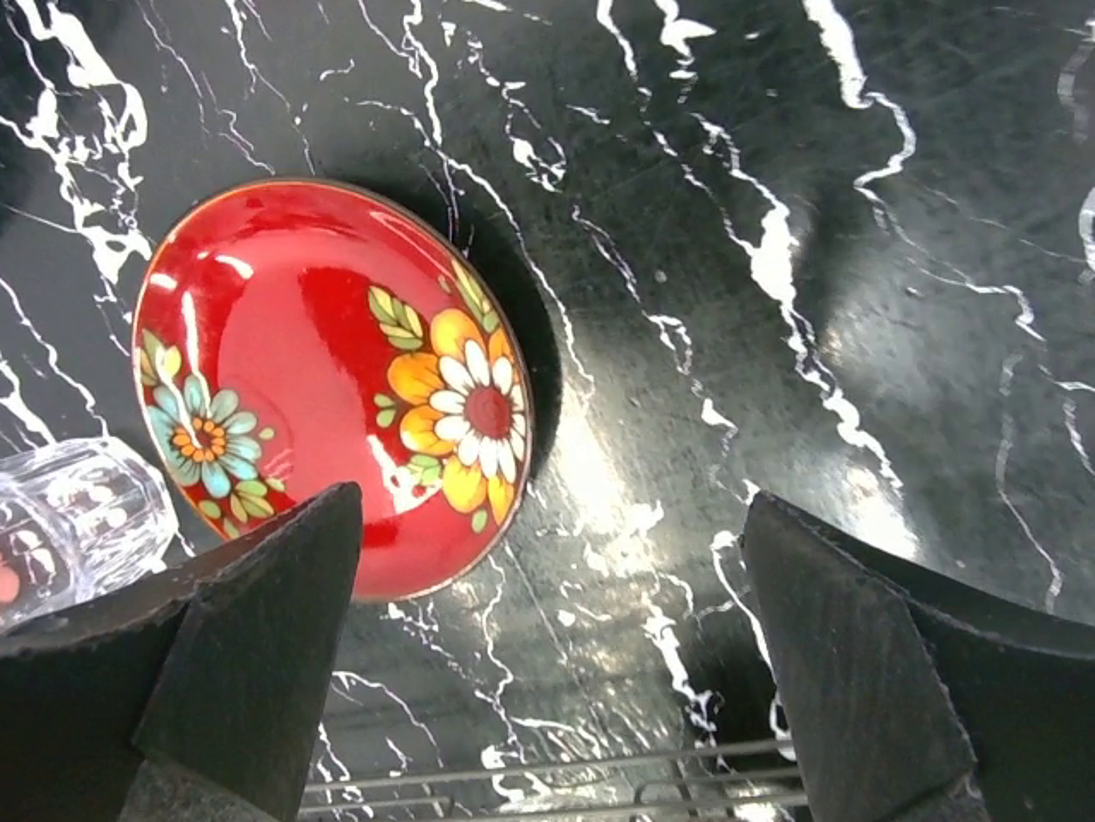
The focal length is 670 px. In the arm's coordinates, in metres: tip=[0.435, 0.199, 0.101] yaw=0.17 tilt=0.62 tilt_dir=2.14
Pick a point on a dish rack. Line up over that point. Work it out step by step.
Dish rack: pixel (743, 780)
Where the gripper would land: (619, 399)
Offset right in the picture ≈ 0.052 m
Offset up in the picture ≈ -0.161 m
Picture right, in the arm's axes = (cos(yaw), sin(yaw)) = (cos(0.17), sin(0.17)) = (0.986, 0.169)
Picture up, in the arm's axes = (-sin(yaw), cos(yaw)) = (-0.169, 0.986)
Move = offset right * picture right + offset up * picture up = 0.052 * (0.986, 0.169) + (-0.161) * (-0.169, 0.986) = (0.078, -0.150) m
Goal = tip + move = (0.435, 0.199) + (0.078, -0.150) = (0.513, 0.049) m
Length of the move = sqrt(0.078^2 + (-0.150)^2) = 0.169 m
Lined up to begin with (within 0.02 m)? 0.169 >= 0.02, so no
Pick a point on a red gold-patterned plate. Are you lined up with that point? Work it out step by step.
Red gold-patterned plate: pixel (320, 343)
Where the gripper would land: (619, 399)
Offset right in the picture ≈ -0.109 m
Offset up in the picture ≈ 0.017 m
Picture right, in the arm's axes = (cos(yaw), sin(yaw)) = (cos(0.17), sin(0.17)) = (0.986, 0.169)
Picture up, in the arm's axes = (-sin(yaw), cos(yaw)) = (-0.169, 0.986)
Move = offset right * picture right + offset up * picture up = -0.109 * (0.986, 0.169) + 0.017 * (-0.169, 0.986) = (-0.110, -0.002) m
Goal = tip + move = (0.435, 0.199) + (-0.110, -0.002) = (0.325, 0.197) m
Length of the move = sqrt((-0.110)^2 + (-0.002)^2) = 0.110 m
Lined up (within 0.02 m)? 0.110 >= 0.02, so no
